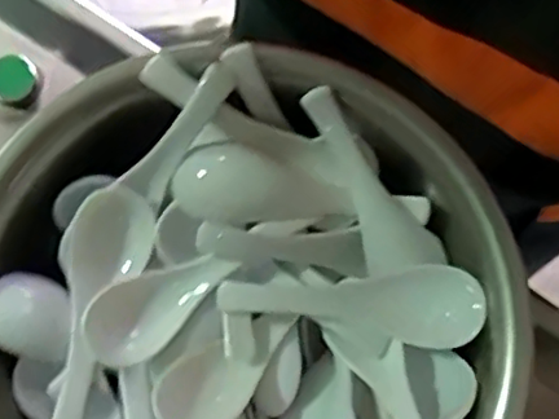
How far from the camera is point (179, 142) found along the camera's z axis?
0.342 m

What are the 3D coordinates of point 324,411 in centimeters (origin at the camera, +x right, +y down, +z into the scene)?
(2.1, 9.5, 35.1)

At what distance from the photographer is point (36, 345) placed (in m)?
0.351

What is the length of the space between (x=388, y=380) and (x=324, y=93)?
0.445 ft

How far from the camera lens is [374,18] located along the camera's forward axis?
0.974 feet

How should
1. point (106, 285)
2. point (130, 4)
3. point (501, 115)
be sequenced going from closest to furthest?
point (501, 115), point (106, 285), point (130, 4)

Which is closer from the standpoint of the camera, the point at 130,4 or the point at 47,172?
the point at 47,172

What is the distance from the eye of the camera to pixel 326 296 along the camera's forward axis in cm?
34.6

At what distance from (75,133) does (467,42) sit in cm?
18.0

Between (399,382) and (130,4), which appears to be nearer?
(399,382)

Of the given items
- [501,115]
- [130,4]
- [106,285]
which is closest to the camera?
[501,115]

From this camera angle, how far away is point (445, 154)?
332 millimetres

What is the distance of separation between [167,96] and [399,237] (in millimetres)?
125

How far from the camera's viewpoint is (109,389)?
362mm

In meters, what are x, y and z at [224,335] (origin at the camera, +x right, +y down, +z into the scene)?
(-0.025, 0.058, 0.345)

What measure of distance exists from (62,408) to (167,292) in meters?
0.067

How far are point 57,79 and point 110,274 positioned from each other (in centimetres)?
17.6

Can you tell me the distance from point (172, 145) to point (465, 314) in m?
0.151

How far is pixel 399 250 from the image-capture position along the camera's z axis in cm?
34.6

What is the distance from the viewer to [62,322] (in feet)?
1.152

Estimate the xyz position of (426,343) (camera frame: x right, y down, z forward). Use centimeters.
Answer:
(6.6, 6.0, 33.4)

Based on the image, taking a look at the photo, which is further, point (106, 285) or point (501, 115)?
point (106, 285)

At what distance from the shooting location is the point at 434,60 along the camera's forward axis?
0.988ft
